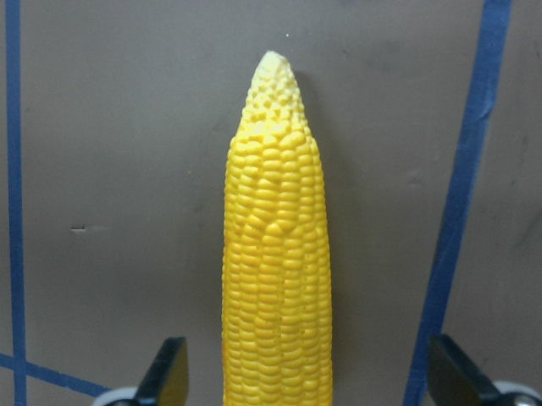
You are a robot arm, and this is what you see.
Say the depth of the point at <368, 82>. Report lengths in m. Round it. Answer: 0.17 meters
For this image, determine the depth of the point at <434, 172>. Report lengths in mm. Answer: 171 millimeters
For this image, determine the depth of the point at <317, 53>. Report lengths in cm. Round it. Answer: 17 centimeters
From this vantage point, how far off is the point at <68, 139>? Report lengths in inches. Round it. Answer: 8 inches
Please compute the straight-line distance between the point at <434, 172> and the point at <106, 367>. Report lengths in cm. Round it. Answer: 21 centimeters
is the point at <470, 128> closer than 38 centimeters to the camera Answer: yes
